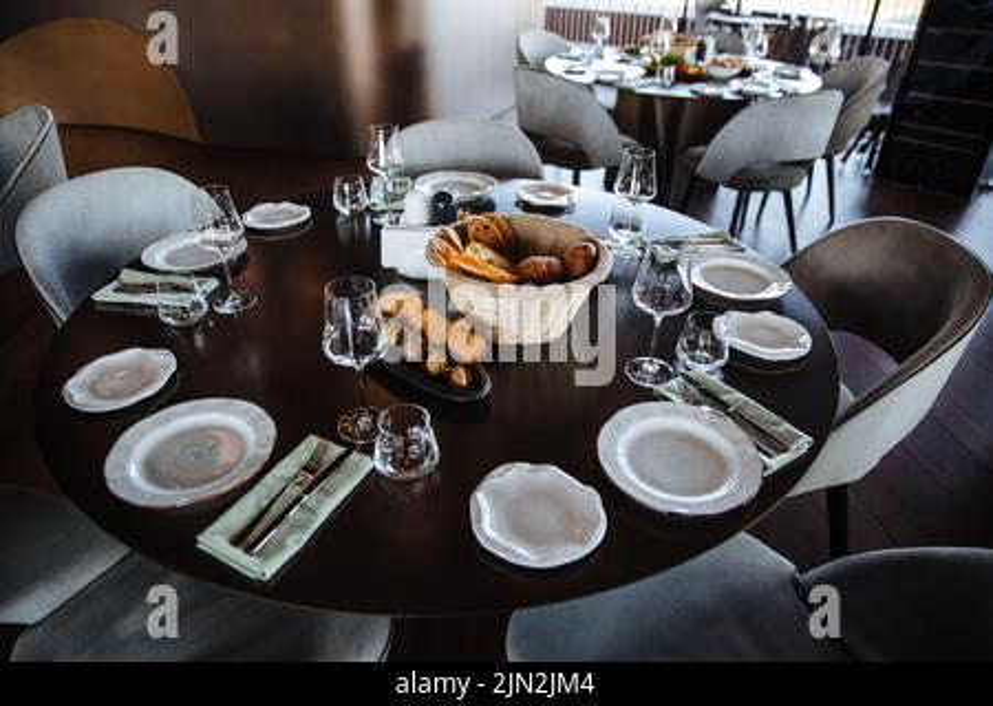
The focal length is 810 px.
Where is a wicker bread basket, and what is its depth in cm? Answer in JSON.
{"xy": [528, 298], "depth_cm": 115.4}
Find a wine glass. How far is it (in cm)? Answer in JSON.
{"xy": [354, 345], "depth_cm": 113.1}
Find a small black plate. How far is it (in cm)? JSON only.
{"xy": [440, 387], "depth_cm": 119.3}
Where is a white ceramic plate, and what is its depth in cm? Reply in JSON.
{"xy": [190, 453], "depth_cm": 106.8}
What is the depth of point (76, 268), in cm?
166.7
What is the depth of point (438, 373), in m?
1.210
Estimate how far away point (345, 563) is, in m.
0.943
